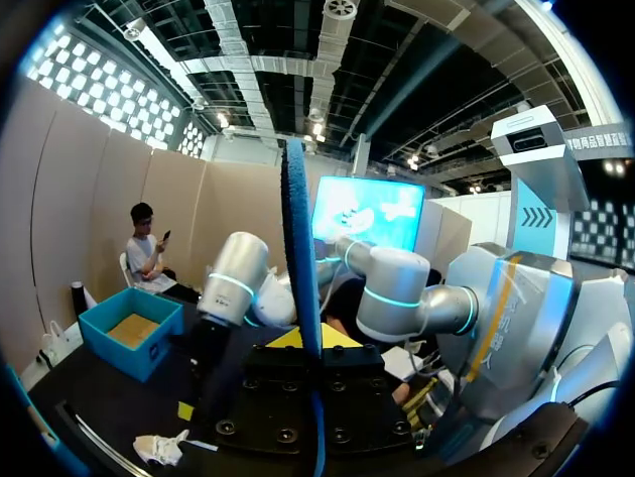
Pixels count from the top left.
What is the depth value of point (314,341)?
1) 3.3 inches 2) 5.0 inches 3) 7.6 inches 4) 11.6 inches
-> 1)
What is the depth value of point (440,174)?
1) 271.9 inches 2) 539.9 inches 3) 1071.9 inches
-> 1)
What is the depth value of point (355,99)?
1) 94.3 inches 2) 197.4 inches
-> 2)
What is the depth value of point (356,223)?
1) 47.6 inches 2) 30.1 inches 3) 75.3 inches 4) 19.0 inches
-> 3)
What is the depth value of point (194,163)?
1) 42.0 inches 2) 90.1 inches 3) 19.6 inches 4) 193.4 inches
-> 2)
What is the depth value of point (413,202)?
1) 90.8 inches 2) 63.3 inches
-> 2)
